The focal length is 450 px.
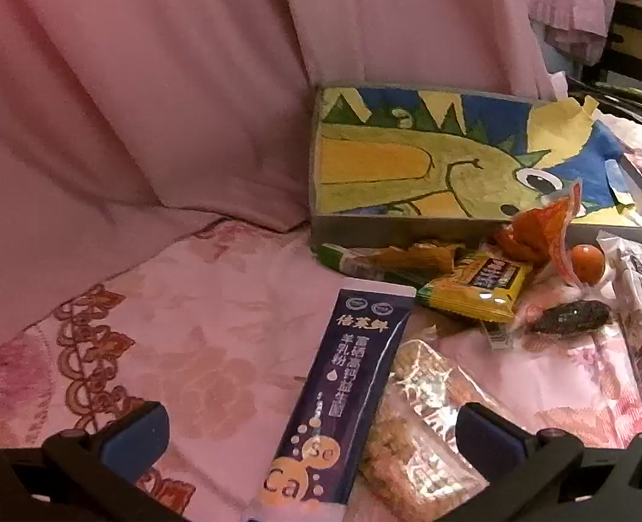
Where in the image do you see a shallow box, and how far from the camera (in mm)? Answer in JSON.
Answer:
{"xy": [431, 162], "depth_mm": 454}

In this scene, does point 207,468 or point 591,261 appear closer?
point 207,468

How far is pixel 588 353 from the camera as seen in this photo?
0.831ft

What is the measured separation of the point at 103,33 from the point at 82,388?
0.859ft

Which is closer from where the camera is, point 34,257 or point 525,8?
point 34,257

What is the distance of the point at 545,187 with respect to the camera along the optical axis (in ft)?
1.402

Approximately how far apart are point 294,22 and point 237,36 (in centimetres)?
7.0

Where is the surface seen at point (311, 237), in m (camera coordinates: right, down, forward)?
(-0.007, -0.019, 0.370)

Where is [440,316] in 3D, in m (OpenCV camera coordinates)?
(0.079, 0.036, 0.290)

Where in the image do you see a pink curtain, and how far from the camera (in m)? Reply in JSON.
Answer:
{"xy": [96, 90], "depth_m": 0.309}

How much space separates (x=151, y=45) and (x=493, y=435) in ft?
1.222

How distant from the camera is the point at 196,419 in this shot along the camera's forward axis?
210mm

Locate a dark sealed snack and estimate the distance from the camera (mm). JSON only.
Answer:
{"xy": [566, 318], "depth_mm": 270}

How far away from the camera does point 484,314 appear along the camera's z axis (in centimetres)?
24.5

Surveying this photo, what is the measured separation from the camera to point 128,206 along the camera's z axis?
38.4 centimetres

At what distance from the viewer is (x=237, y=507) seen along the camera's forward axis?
0.568 ft

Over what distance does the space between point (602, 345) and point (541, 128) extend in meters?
0.354

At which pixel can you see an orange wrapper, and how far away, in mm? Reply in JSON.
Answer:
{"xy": [547, 234], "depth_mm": 285}

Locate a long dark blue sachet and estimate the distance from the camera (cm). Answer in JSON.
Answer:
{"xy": [347, 386], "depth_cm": 20.7}

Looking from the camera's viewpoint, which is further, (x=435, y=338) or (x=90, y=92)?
(x=90, y=92)

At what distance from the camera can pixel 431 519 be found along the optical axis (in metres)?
0.160

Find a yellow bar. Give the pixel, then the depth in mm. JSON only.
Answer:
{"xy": [477, 282], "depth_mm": 266}

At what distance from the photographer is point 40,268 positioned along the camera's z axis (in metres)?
0.294
